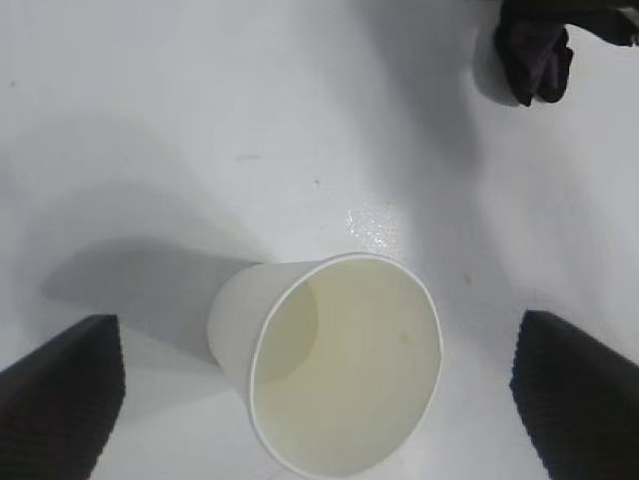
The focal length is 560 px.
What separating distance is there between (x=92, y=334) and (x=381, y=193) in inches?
7.07

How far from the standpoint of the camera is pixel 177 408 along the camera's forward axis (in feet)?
0.734

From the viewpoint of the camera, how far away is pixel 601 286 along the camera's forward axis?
0.346m

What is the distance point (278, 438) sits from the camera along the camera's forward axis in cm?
17.0

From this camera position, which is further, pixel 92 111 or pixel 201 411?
pixel 201 411

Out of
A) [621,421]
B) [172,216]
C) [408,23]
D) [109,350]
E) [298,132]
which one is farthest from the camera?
[408,23]

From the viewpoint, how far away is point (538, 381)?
0.375 ft

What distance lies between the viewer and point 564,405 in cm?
10.4

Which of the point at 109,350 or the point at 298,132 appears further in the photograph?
the point at 298,132

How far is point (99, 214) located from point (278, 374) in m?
0.098

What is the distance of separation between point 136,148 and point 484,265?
0.186 m

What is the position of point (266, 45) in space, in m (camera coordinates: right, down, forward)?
(-0.022, -0.083, 0.237)

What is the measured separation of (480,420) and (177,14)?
0.245 metres

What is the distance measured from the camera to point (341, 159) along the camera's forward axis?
25.6cm

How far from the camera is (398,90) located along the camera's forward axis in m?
0.271

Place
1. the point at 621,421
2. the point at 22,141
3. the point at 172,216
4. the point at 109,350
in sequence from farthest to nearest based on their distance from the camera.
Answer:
the point at 172,216
the point at 22,141
the point at 109,350
the point at 621,421

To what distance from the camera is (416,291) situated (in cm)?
18.1

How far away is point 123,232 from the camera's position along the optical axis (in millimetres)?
212

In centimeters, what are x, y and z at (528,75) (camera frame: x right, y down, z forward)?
(11.0, -8.7, 29.4)

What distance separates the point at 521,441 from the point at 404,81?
0.206m

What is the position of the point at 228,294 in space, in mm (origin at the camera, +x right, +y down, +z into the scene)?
(-34, 20, 213)

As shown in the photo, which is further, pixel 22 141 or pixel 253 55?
pixel 253 55

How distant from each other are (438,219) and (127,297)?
0.154 meters
